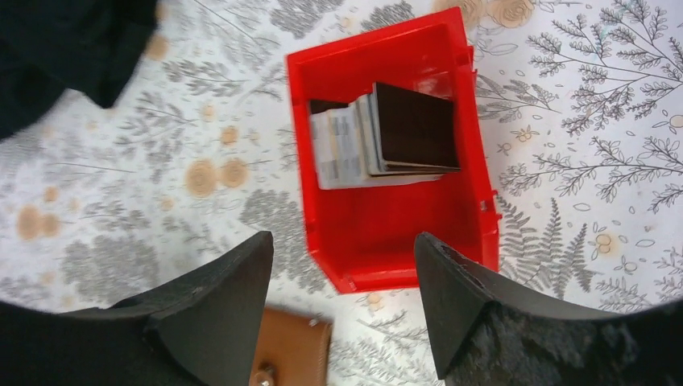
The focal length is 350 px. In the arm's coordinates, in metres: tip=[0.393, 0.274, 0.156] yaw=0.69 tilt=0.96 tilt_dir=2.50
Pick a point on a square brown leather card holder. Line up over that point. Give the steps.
Square brown leather card holder: pixel (292, 346)
Spot straight below the gripper: (402, 226)
Gap right in the picture ≈ -0.096 m
Gap up in the picture ≈ -0.106 m
Picture right, in the arm's axes = (cos(yaw), sin(yaw)) = (cos(0.69), sin(0.69)) = (0.771, 0.637)
Picture up, in the arm's axes = (-sin(yaw), cos(yaw)) = (-0.637, 0.771)
Move = gap right × picture right + gap up × picture up = -0.096 × (0.771, 0.637) + (-0.106) × (-0.637, 0.771) = (-0.006, -0.143) m
Goal = tip + move = (0.393, 0.274) + (-0.006, -0.143) = (0.387, 0.131) m
Length of the move = √((-0.006)² + (-0.143)²) = 0.143 m
Already lined up (within 0.02 m)? 0.143 ≥ 0.02, so no
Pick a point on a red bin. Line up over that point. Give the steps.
Red bin: pixel (363, 221)
Spot straight below the gripper: (402, 226)
Gap right in the picture ≈ -0.034 m
Gap up in the picture ≈ 0.004 m
Picture right, in the arm's axes = (cos(yaw), sin(yaw)) = (cos(0.69), sin(0.69)) = (0.771, 0.637)
Picture up, in the arm's axes = (-sin(yaw), cos(yaw)) = (-0.637, 0.771)
Move = gap right × picture right + gap up × picture up = -0.034 × (0.771, 0.637) + 0.004 × (-0.637, 0.771) = (-0.029, -0.019) m
Goal = tip + move = (0.393, 0.274) + (-0.029, -0.019) = (0.364, 0.255) m
Length of the move = √((-0.029)² + (-0.019)²) = 0.035 m
Already lined up (within 0.02 m)? 0.035 ≥ 0.02, so no
